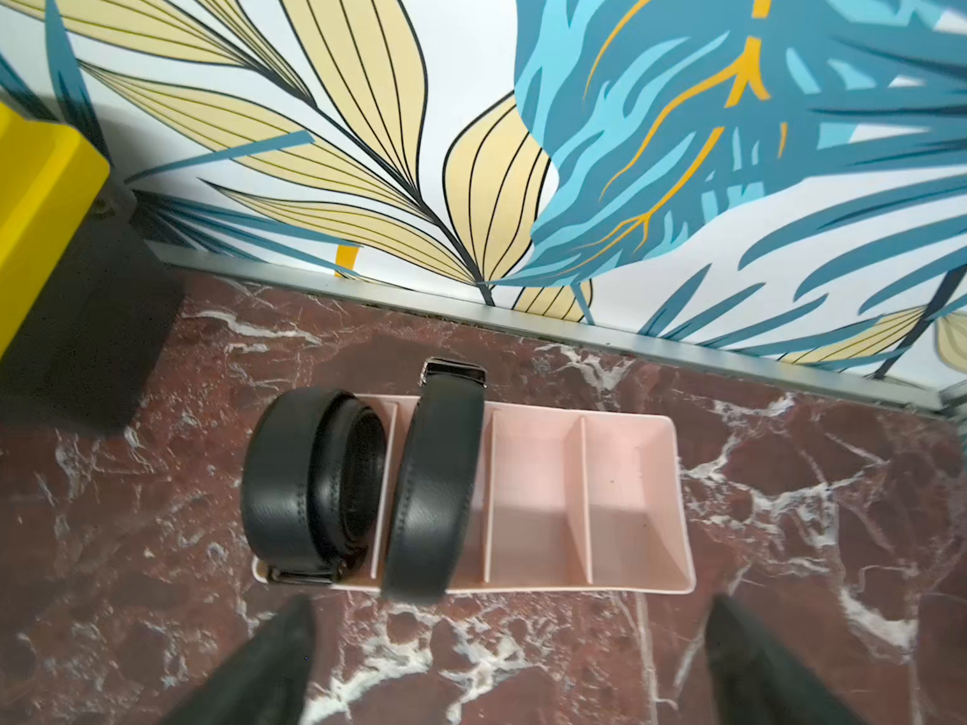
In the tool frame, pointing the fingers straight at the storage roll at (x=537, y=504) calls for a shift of 0.9 in to the right and 6.8 in down.
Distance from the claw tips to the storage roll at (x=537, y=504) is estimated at 11.0 in.
